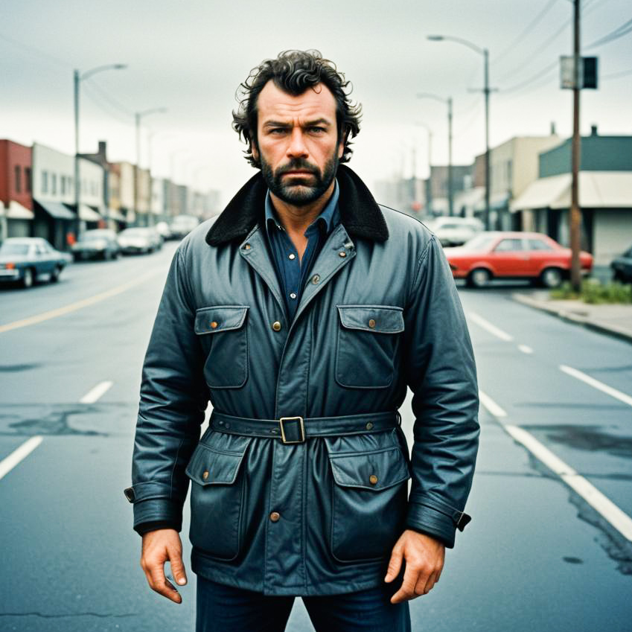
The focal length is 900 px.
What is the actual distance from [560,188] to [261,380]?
148 feet

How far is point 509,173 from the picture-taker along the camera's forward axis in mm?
61082

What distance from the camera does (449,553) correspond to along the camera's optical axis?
16.6 feet

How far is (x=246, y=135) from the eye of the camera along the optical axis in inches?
112

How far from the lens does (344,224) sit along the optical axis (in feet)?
8.58

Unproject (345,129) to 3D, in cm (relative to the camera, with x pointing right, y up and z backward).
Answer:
(9, 58, -276)

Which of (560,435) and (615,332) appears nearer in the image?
(560,435)

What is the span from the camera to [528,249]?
27349 millimetres

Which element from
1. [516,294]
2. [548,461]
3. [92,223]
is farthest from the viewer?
[92,223]

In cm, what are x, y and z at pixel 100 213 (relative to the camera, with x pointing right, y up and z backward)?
(-1808, 860, -7492)

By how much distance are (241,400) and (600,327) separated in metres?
15.6

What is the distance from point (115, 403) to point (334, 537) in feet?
24.0

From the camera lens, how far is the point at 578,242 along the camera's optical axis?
23.7 meters

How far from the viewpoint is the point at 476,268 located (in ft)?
88.5

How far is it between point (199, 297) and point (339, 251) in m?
0.43

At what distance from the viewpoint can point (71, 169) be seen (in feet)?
205

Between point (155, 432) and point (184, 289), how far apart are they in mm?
429

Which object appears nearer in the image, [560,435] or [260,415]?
[260,415]

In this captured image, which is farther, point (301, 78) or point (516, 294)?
point (516, 294)

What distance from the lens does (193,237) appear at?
273 centimetres

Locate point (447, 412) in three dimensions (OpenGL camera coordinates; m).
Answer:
(0.37, -0.27, -2.51)

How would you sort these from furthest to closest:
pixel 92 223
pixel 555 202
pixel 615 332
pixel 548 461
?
1. pixel 92 223
2. pixel 555 202
3. pixel 615 332
4. pixel 548 461

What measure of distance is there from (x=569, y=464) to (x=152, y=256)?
4938 centimetres
